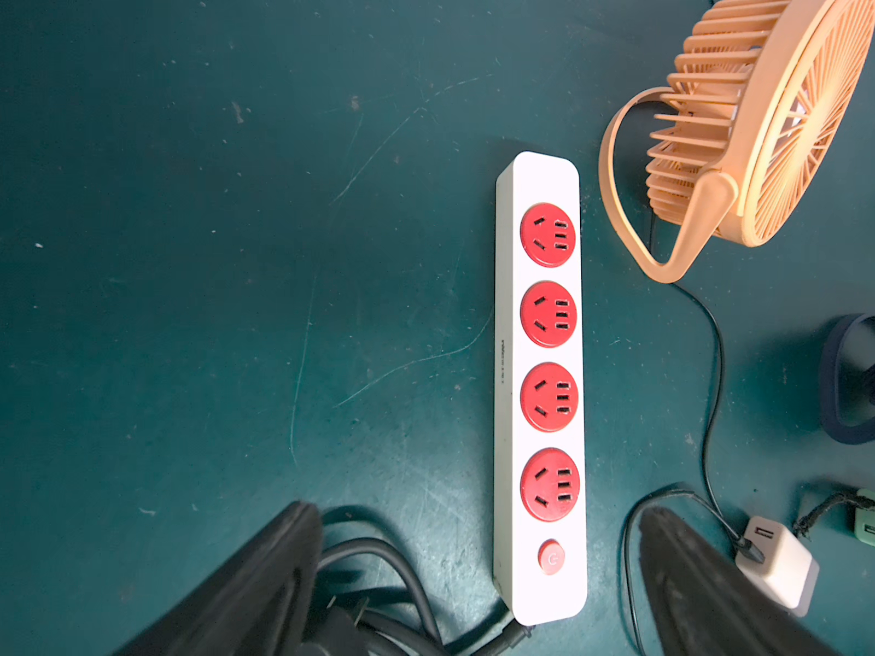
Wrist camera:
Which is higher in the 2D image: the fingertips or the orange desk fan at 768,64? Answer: The orange desk fan at 768,64.
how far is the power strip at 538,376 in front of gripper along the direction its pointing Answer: Around 10.5 centimetres.
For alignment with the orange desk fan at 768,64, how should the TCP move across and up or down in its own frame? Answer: 13.2 centimetres to the right, 10.9 centimetres up.
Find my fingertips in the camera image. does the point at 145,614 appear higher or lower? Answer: Lower.
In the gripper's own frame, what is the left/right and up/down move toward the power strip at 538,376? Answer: 3.2 centimetres to the right, 3.0 centimetres down.
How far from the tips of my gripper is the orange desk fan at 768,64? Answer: Around 22.0 centimetres.
